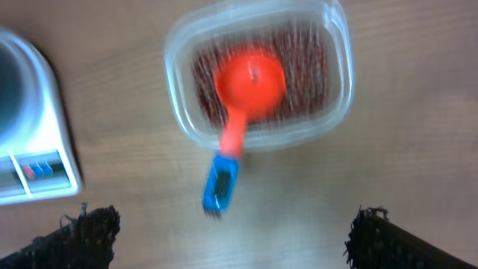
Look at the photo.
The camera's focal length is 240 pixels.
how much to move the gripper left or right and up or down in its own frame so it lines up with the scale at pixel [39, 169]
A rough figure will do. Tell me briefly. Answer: You'd move 265 millimetres to the left and 105 millimetres down.
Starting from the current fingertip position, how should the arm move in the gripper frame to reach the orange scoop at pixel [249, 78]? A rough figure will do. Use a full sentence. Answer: From the current fingertip position, the orange scoop is reached by moving 11 millimetres to the right, 24 millimetres up and 158 millimetres forward.
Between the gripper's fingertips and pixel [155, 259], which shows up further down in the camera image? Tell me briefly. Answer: In the camera image, pixel [155, 259] appears further down.
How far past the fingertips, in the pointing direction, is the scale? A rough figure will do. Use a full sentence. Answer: The remaining forward travel before the fingers are even with the scale is 197 millimetres.
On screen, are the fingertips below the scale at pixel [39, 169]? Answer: Yes.
